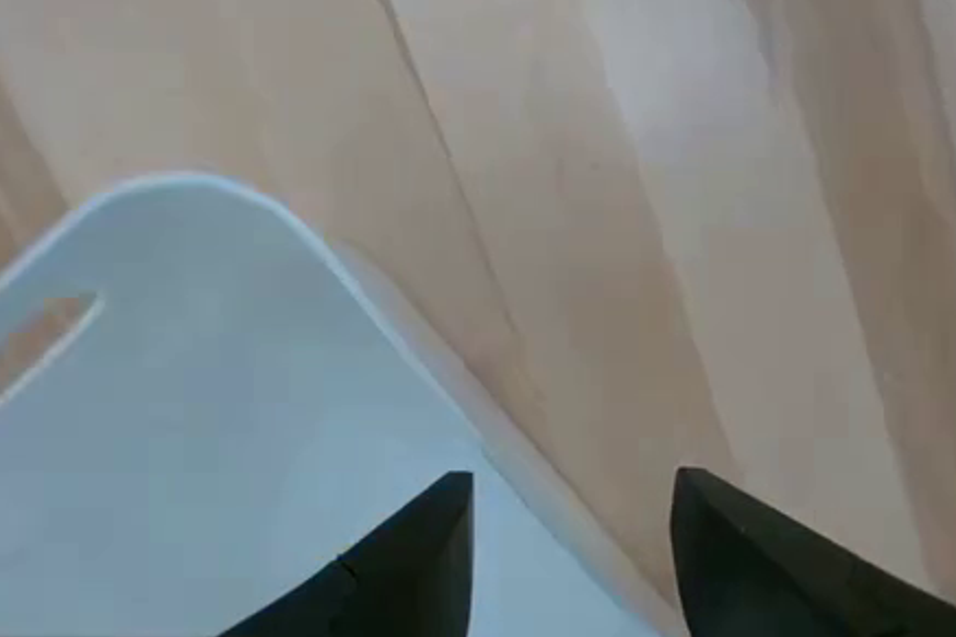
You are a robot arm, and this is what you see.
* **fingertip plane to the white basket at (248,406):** 9.0 centimeters.
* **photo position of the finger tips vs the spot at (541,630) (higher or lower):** Higher.
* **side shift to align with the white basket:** Left 8.2 centimeters.
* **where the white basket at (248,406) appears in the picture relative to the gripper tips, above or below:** Above.
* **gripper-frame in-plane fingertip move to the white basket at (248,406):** Left 8.2 centimeters / down 2.2 centimeters.
